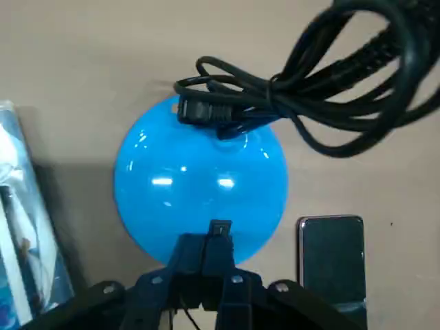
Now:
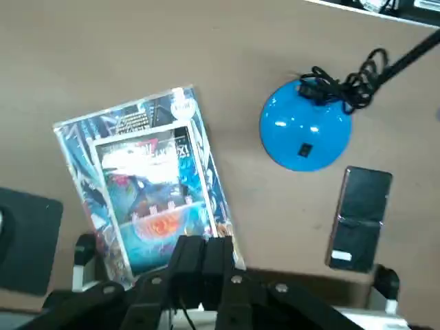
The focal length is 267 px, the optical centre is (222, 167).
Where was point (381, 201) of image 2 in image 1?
[357, 263]
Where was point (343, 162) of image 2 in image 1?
[290, 214]
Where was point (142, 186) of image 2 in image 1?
out of view
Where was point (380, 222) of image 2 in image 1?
[364, 299]
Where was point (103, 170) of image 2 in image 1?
out of view
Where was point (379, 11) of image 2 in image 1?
out of view
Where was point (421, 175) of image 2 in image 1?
[392, 209]
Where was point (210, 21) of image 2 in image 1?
out of view
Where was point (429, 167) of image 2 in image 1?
[397, 195]
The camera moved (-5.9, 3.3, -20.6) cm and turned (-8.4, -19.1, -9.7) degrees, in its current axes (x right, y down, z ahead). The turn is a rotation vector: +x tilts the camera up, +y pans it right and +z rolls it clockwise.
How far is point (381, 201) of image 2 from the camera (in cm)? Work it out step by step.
In image 1: (357, 263)
Lens distortion: small
With the camera's turn undone = (357, 263) rotated by (8.4, 19.1, 9.7) degrees = (463, 273)
Disparity in x = 463 - 381 = 82 px
Pixels from centre = 463 - 222 = 241 px
Depth = (focal length * move right - pixels from centre * move ahead) / disparity = (267 * (-5.9) - 241 * (-20.6)) / 82 = (-1575.3 - (-4964.6)) / 82 = 3389.3 / 82 = 41.3 cm
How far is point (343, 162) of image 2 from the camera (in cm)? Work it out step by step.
In image 1: (290, 214)
Lens distortion: small
With the camera's turn undone = (290, 214) rotated by (8.4, 19.1, 9.7) degrees = (388, 199)
Disparity in x = 388 - 343 = 45 px
Pixels from centre = 388 - 222 = 166 px
Depth = (focal length * move right - pixels from centre * move ahead) / disparity = (267 * (-5.9) - 166 * (-20.6)) / 45 = (-1575.3 - (-3419.6)) / 45 = 1844.3 / 45 = 41.0 cm
